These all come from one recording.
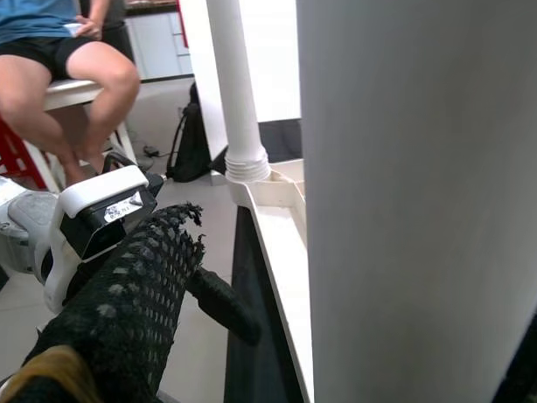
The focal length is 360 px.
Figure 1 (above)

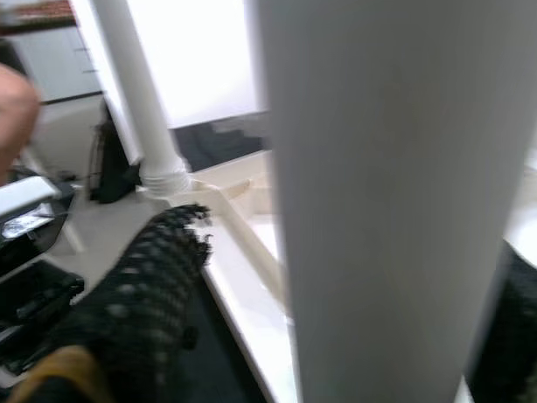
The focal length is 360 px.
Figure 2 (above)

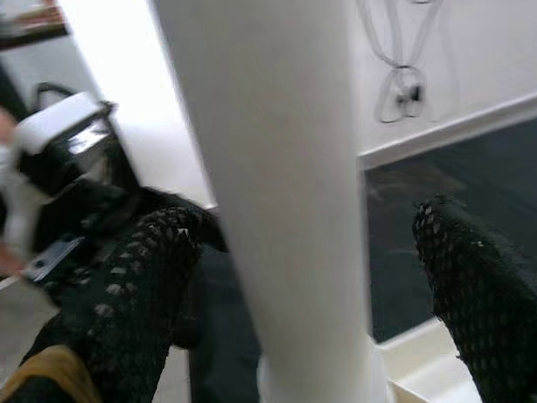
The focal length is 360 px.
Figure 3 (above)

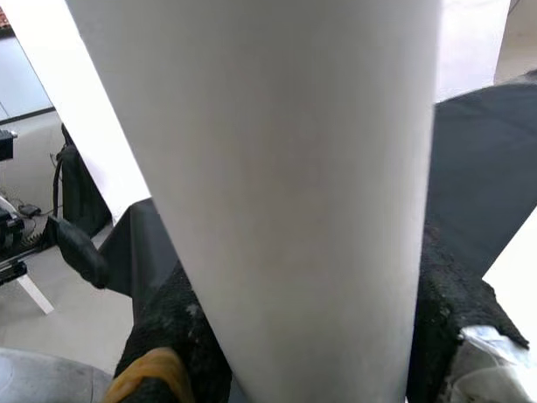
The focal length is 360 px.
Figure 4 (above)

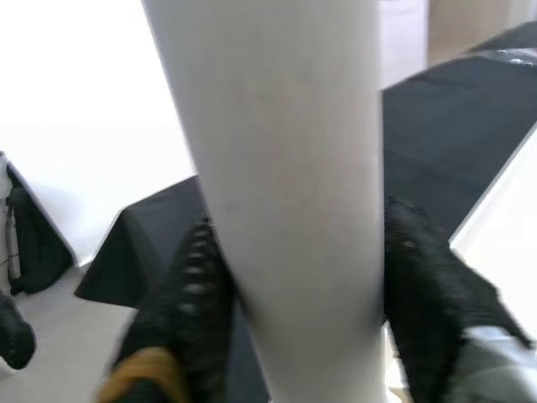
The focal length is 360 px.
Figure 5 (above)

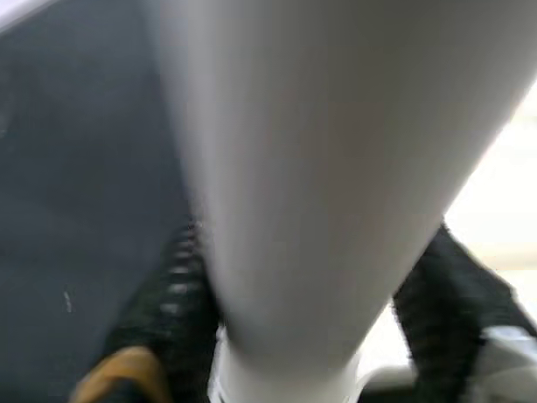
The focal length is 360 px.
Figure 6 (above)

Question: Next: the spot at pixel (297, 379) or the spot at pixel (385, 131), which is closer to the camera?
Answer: spot at pixel (385, 131)

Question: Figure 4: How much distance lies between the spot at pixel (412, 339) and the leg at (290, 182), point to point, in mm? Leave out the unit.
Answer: 39

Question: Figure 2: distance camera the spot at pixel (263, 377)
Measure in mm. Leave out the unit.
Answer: 238

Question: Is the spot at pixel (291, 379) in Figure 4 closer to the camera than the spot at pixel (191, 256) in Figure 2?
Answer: Yes

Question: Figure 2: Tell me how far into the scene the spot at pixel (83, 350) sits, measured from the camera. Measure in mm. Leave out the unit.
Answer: 62

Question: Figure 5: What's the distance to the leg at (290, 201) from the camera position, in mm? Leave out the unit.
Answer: 57

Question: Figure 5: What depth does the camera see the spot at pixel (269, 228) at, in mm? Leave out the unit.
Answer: 60

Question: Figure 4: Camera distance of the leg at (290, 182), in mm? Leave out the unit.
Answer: 46

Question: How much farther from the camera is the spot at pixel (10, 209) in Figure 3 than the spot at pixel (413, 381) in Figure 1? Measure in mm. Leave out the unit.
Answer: 116

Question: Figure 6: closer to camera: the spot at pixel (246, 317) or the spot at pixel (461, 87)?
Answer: spot at pixel (461, 87)

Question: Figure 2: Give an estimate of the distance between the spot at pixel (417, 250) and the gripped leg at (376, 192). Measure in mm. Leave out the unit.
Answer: 11

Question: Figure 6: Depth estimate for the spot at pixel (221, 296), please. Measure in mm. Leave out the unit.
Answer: 65

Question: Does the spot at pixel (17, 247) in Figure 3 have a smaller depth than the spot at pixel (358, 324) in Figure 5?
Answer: No

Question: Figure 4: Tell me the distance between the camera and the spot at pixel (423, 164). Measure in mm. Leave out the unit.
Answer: 55

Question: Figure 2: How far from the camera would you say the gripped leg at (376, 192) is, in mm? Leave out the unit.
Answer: 47

